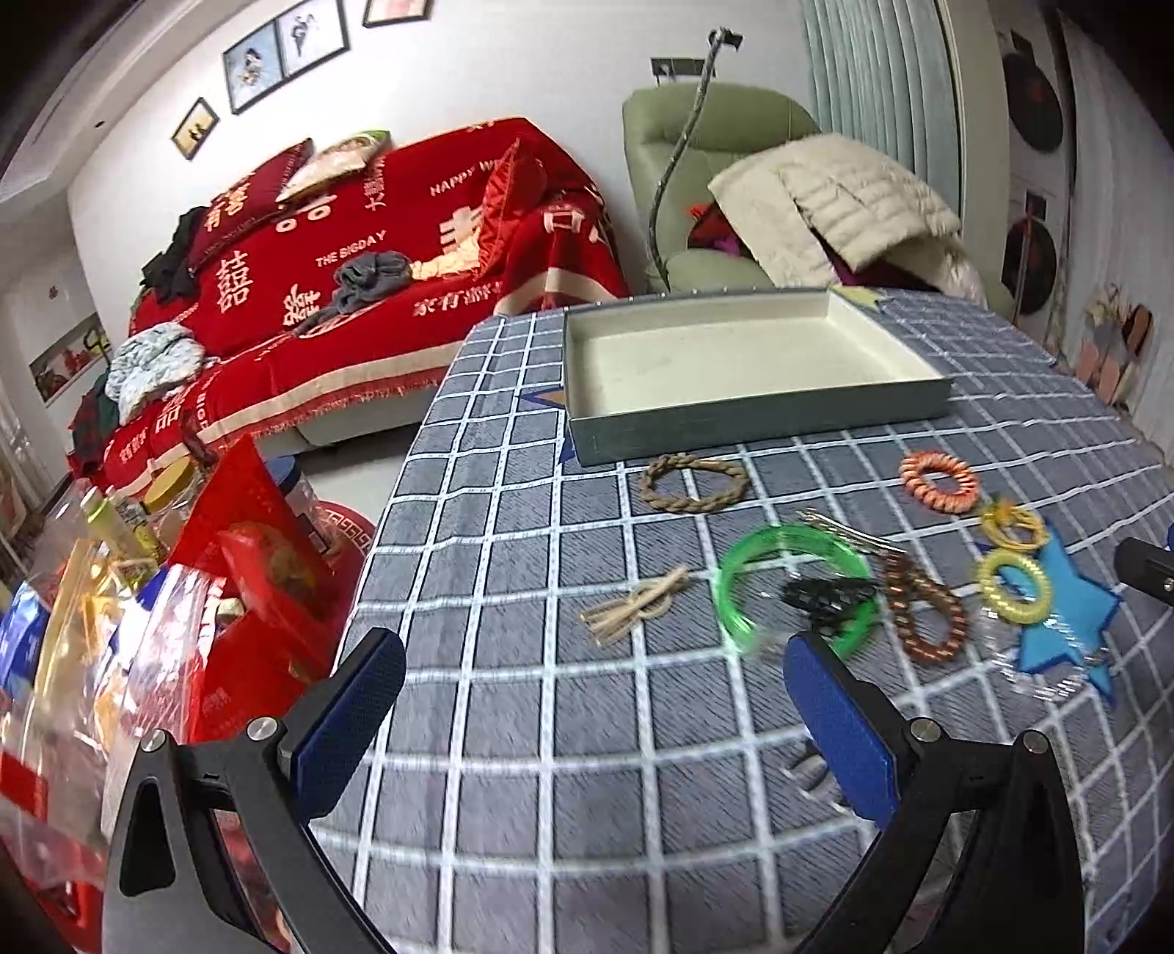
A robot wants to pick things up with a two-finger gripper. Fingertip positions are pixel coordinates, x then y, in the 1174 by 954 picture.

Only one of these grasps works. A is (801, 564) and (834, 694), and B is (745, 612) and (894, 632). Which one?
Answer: A

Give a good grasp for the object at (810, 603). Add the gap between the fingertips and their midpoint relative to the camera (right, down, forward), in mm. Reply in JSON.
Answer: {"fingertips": [[828, 576], [837, 674]], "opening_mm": 51, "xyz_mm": [106, 53, 174]}

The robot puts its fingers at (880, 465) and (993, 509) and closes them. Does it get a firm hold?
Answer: Yes

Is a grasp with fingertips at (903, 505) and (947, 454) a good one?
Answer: Yes

